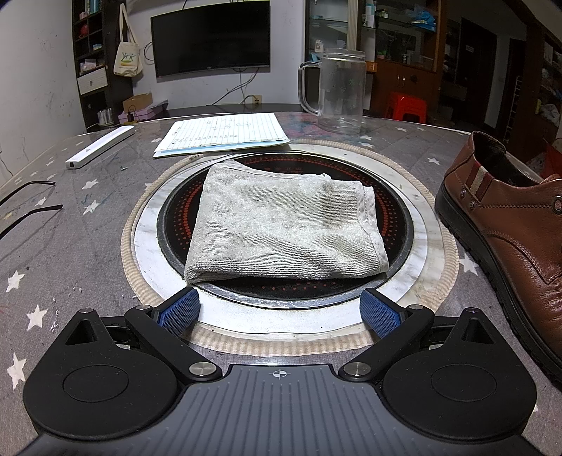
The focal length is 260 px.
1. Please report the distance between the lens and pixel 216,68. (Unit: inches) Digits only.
71.2
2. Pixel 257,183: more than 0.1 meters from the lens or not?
yes
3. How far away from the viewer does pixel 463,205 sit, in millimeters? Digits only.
172
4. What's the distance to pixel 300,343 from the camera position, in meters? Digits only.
0.129
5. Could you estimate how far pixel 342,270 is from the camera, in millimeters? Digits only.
158
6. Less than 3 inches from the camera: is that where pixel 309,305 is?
no
